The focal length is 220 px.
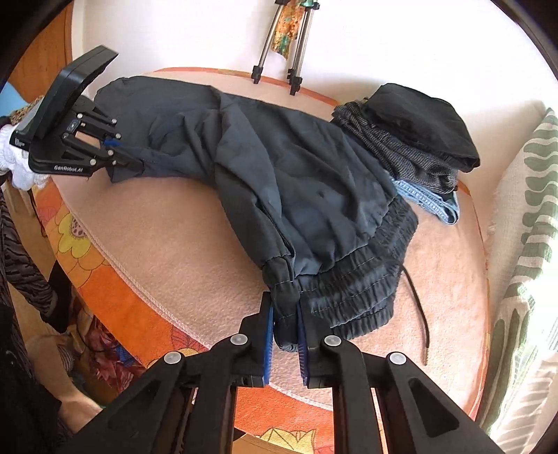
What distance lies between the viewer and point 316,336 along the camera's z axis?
8.2 cm

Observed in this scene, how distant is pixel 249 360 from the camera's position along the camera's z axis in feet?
0.229

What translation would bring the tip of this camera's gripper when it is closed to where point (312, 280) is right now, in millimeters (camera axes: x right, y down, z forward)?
(23, -6, 36)

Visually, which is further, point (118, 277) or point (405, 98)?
point (405, 98)

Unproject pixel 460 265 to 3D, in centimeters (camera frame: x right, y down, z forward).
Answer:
(28.2, 3.9, 25.1)

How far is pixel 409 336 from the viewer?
177mm

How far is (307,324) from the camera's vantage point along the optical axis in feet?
0.294

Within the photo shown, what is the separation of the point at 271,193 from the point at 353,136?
0.677 feet

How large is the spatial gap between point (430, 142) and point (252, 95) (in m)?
0.362

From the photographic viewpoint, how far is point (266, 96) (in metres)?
0.393

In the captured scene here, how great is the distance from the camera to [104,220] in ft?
0.566

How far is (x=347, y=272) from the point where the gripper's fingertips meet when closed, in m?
0.062

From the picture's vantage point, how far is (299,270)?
0.524 feet

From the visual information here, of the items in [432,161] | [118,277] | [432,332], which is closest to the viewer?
[118,277]

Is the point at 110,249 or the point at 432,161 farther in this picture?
the point at 432,161

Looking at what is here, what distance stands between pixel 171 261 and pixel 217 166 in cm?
9.6

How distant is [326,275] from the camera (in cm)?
16.6

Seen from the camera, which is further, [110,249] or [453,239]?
[453,239]

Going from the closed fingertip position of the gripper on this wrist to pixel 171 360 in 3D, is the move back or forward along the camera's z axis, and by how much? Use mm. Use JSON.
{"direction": "back", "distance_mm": 67}

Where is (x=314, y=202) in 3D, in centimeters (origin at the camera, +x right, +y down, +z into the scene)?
(2.9, -3.4, 18.8)

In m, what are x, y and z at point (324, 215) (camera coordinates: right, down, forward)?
(0.037, -0.022, 0.181)

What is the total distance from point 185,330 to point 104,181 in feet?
0.705

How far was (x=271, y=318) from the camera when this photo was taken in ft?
0.326

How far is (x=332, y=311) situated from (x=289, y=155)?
0.176m

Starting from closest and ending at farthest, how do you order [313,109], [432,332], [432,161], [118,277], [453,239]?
[118,277], [432,332], [432,161], [453,239], [313,109]

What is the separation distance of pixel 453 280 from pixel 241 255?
28.9cm

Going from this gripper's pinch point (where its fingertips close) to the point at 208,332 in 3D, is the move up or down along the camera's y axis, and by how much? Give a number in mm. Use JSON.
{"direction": "down", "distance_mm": 34}
